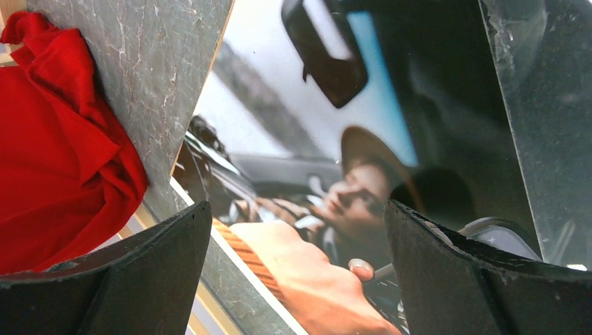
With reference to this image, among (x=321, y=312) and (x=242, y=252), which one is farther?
(x=242, y=252)

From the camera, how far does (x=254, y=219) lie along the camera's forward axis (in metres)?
0.235

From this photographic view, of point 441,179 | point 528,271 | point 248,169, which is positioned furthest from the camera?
point 248,169

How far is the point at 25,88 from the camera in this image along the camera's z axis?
0.344m

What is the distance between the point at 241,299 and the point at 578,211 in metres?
0.317

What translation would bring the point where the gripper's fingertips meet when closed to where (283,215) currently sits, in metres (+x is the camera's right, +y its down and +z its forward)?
(-0.010, 0.014, 0.059)

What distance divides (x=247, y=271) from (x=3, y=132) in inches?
12.18

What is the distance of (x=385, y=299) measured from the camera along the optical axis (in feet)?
0.608

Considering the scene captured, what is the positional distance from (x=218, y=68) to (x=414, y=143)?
119mm

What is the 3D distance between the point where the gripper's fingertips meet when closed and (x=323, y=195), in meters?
0.030

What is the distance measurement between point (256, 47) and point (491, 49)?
104 millimetres

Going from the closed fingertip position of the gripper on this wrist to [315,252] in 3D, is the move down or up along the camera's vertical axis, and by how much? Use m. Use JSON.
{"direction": "down", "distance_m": 0.039}

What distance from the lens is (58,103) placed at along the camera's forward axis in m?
0.284

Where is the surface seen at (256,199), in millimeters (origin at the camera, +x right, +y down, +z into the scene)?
(-32, 22, 219)

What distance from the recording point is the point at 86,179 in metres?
0.318

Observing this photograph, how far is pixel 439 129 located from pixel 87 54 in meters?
0.305

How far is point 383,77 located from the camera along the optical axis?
0.121 m

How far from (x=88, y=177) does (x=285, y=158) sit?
0.254 meters

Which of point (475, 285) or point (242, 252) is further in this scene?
point (242, 252)

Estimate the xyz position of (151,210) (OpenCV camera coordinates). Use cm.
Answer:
(-18.8, 5.3, 38.0)

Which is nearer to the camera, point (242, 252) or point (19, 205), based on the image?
point (242, 252)

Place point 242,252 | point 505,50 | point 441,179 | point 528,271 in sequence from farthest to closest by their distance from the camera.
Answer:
point 242,252 > point 441,179 > point 505,50 > point 528,271

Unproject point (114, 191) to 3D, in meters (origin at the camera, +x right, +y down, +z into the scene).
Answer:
(-0.187, 0.023, 0.301)

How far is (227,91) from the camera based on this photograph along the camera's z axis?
182 millimetres

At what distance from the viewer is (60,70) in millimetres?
273

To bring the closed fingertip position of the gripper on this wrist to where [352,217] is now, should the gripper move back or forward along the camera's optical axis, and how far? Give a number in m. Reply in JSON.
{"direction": "forward", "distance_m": 0.019}

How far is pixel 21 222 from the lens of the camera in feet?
0.770
